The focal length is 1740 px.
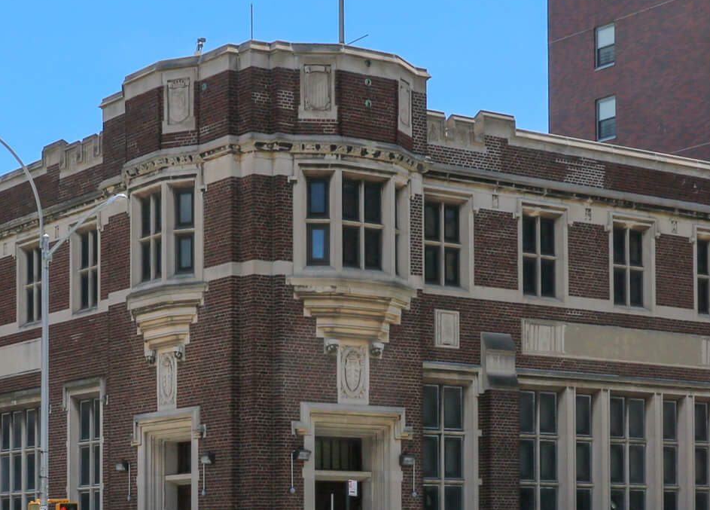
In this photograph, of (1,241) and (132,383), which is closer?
(132,383)

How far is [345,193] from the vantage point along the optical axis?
37645 millimetres

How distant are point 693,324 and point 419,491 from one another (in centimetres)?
963

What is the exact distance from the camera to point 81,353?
1702 inches

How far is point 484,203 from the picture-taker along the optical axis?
133 ft

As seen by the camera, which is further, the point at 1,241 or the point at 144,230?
the point at 1,241

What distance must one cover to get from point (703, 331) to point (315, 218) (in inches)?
477

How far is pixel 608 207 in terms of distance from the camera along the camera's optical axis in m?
42.8

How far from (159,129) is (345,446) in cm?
818

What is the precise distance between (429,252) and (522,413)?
467 centimetres

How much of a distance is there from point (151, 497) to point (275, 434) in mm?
4429

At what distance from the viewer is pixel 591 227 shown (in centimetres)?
4246

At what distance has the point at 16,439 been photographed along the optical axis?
4651 centimetres

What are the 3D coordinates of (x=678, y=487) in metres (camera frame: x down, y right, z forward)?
(5.83, 8.12, 43.69)

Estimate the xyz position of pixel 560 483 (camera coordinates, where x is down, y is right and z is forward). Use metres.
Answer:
(5.45, 4.91, 41.60)

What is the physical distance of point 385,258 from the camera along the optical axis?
3768 cm

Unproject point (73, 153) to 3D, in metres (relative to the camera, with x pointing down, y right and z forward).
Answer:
(-2.56, -7.08, 44.07)

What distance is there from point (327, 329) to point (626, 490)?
1009 cm

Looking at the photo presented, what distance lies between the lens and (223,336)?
36.9 meters

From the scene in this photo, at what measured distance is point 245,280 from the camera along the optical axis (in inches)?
1449
